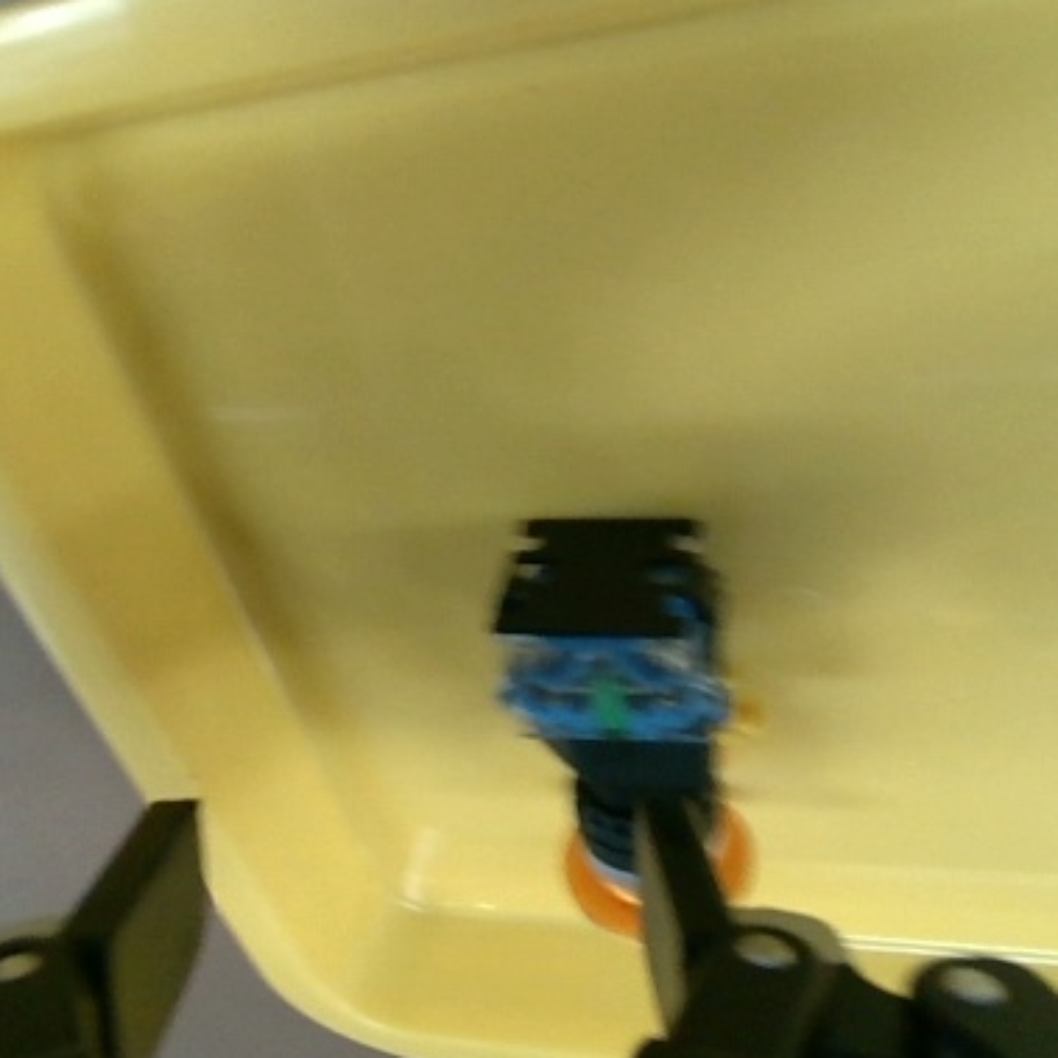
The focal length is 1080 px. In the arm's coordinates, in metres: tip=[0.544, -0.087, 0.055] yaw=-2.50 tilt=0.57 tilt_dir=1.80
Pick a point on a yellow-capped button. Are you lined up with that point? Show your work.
Yellow-capped button: at (615, 662)
Where the gripper would land: (503, 583)
Offset right in the image ≈ 0.025 m
Offset up in the image ≈ 0.014 m (measured in the arm's xy plane; from this camera angle, the point appears below the landing spot)
Image right, in the arm's axes = (cos(yaw), sin(yaw)) = (cos(-2.50), sin(-2.50)) = (-0.801, -0.598)
Image up, in the arm's axes = (-sin(yaw), cos(yaw)) = (0.598, -0.801)
Move = offset right * image right + offset up * image up = 0.025 * (-0.801, -0.598) + 0.014 * (0.598, -0.801) = (-0.012, -0.026) m
Goal = tip + move = (0.544, -0.087) + (-0.012, -0.026) = (0.532, -0.113) m
Distance to move = sqrt((-0.012)^2 + (-0.026)^2) = 0.029 m
Lined up (within 0.02 m)? 0.029 >= 0.02, so no
